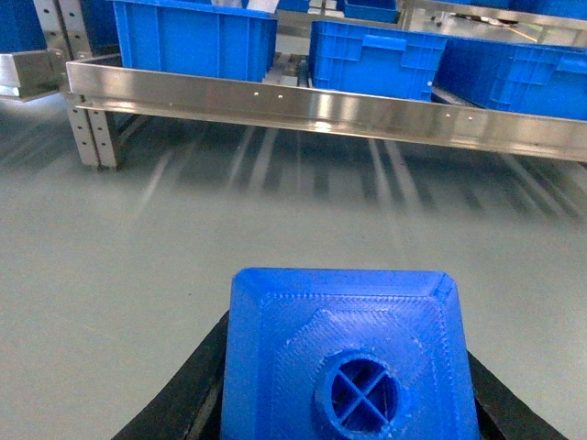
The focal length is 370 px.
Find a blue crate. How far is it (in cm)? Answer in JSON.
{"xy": [345, 355], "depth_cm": 6.3}
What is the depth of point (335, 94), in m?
0.878
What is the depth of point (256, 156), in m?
1.380
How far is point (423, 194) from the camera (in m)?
1.268
